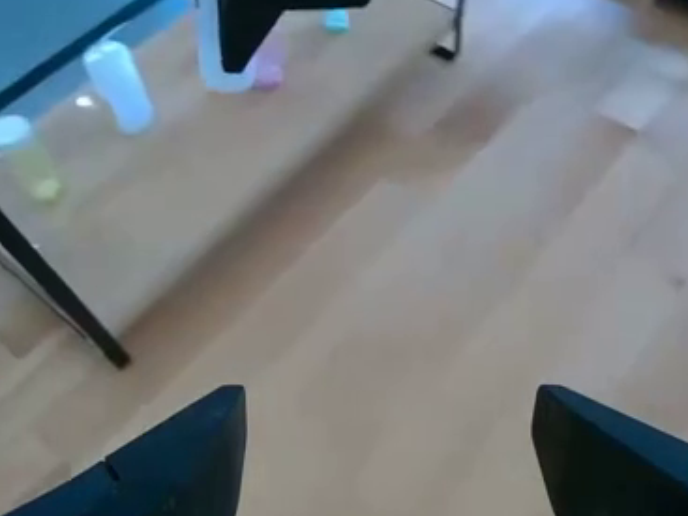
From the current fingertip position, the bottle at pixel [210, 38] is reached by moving 7.8 centimetres left, 8.4 centimetres up and 26.9 centimetres forward.
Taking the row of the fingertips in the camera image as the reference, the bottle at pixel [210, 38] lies above it.
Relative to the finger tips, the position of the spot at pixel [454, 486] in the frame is lower.
